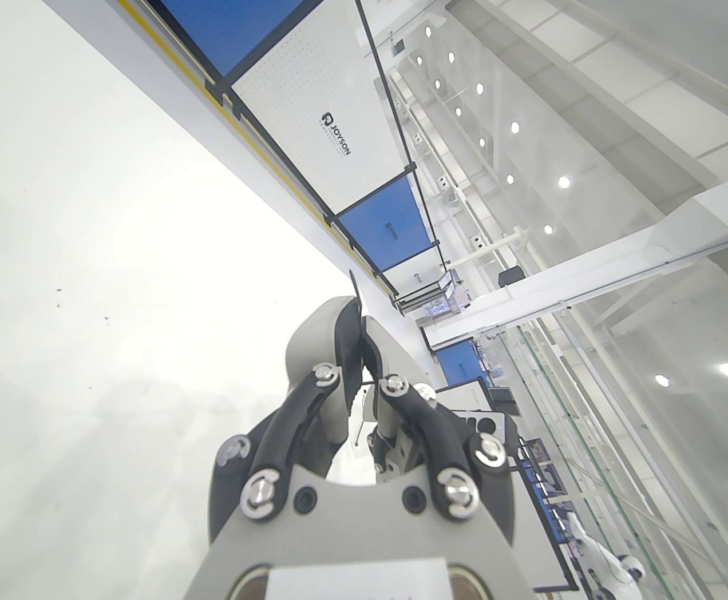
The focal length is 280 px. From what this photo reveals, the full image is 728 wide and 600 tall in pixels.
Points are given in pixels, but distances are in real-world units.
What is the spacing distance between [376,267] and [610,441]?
457.6 centimetres

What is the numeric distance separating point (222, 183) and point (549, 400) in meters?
5.546

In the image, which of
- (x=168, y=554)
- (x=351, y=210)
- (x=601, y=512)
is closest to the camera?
(x=168, y=554)

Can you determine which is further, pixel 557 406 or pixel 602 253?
pixel 557 406

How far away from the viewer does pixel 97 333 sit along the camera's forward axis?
0.559 ft

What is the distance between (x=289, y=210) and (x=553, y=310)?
10.605 ft

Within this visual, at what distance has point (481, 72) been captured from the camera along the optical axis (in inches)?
176.68

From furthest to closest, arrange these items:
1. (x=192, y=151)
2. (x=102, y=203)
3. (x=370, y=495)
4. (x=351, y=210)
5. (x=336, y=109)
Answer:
(x=351, y=210) → (x=336, y=109) → (x=192, y=151) → (x=102, y=203) → (x=370, y=495)

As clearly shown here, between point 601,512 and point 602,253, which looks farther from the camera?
point 601,512

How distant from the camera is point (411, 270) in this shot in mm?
3522

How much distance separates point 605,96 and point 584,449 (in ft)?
15.786

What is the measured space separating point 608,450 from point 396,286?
423.5cm

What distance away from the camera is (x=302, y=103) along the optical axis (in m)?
1.867

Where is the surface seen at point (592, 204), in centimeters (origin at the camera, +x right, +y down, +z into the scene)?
(302.5, -127.1, 352.3)

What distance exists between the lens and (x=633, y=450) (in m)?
3.702

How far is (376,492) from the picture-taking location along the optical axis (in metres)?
0.064

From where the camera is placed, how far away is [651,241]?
8.906 ft

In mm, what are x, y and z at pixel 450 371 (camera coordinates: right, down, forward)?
(1194, 996, 3559)

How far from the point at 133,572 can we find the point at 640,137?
4.447 metres

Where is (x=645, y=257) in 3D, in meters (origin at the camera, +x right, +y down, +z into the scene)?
(2.948, -0.450, 2.710)

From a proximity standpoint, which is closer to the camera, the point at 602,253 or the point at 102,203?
the point at 102,203

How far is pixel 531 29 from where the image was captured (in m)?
3.343

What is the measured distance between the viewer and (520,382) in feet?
14.721
